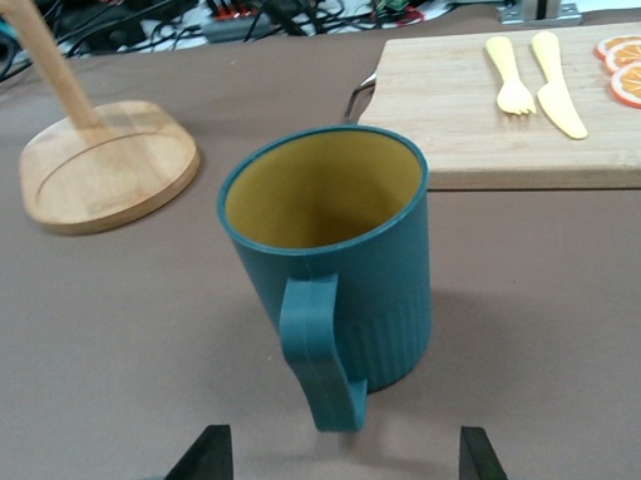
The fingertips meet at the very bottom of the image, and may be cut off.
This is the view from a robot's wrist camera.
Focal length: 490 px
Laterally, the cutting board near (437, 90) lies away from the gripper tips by six centimetres to the right.
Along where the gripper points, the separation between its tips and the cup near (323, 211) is nine centimetres.
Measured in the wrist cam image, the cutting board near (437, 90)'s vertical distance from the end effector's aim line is twenty centimetres up.
